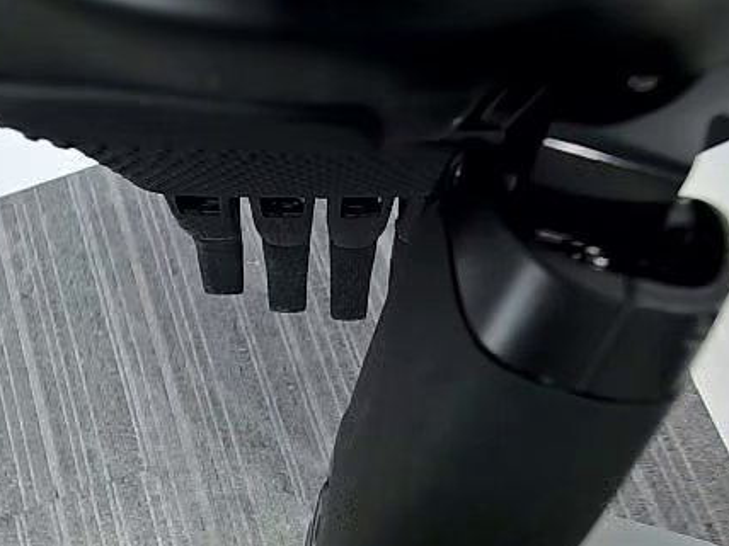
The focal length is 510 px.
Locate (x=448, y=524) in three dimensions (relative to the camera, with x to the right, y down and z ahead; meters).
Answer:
(0.012, 0.035, 0.070)

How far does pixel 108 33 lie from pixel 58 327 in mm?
665

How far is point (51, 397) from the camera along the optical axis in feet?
1.909

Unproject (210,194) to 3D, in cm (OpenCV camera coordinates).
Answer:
(-2.4, -1.2, 8.1)

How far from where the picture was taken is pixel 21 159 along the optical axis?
622mm

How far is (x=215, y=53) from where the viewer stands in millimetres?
49

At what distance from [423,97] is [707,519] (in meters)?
0.679

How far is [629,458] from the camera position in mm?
64

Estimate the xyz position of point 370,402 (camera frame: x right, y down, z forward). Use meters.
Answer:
(0.001, 0.019, 0.073)

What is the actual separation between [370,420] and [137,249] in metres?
0.635

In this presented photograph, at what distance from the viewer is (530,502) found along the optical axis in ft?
0.216

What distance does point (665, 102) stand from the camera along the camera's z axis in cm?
5.7

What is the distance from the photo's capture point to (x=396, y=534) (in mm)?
74

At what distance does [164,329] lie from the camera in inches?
24.01

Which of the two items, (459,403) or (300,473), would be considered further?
(300,473)

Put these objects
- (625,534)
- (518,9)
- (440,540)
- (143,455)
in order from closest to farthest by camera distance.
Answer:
(518,9) → (440,540) → (625,534) → (143,455)

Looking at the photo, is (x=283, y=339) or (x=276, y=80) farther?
(x=283, y=339)

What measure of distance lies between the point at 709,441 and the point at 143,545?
62.4 cm

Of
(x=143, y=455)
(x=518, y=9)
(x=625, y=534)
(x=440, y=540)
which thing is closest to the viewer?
(x=518, y=9)

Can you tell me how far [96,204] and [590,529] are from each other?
701mm

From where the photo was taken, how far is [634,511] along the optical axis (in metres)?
0.562

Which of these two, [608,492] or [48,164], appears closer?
[608,492]

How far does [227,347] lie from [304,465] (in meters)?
0.165
